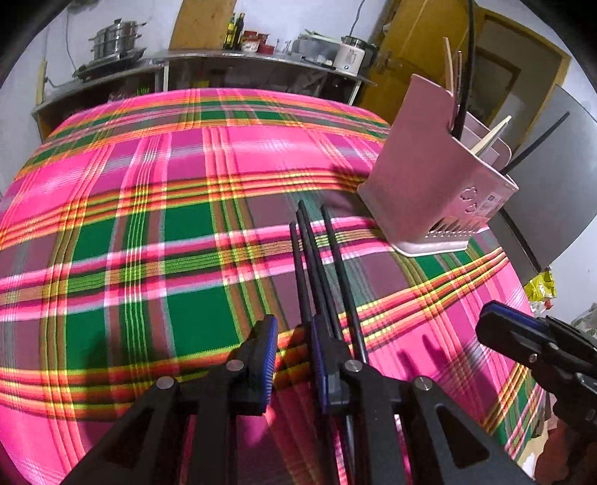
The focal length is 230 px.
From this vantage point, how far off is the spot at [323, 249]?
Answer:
about 17.1 centimeters
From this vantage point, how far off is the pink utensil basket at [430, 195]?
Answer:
about 15.6 centimeters
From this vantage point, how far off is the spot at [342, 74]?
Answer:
about 96.6 centimeters
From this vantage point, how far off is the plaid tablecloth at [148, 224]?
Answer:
about 14.3 centimeters
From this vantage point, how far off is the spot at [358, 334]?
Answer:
about 13.1 centimeters
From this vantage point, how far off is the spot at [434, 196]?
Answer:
about 15.3 centimeters
